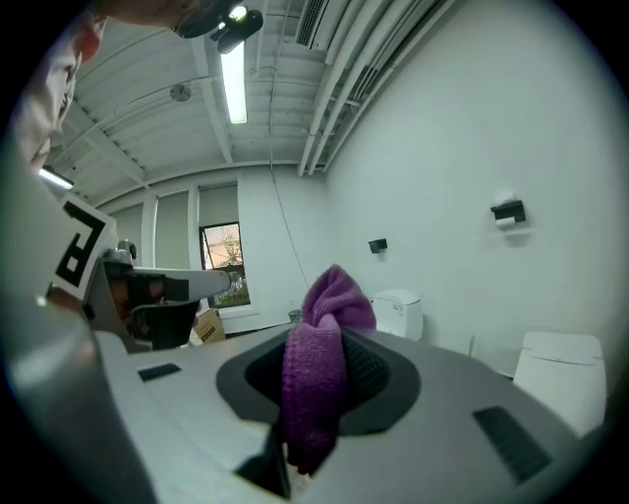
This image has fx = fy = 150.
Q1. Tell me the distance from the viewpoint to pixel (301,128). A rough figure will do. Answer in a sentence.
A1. Its depth is about 1.8 m.

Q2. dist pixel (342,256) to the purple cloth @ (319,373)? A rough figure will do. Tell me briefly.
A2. Looks like 2.4 m.

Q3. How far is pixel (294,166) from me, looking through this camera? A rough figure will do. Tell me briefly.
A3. 2.5 m.

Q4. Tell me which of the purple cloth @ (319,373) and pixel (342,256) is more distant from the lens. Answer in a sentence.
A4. The farther one is pixel (342,256).

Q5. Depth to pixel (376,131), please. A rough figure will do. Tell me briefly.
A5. Around 1.2 m.

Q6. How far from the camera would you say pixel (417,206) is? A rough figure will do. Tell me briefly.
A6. Approximately 1.0 m.

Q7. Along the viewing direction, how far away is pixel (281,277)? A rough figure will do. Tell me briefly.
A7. Close to 2.2 m.

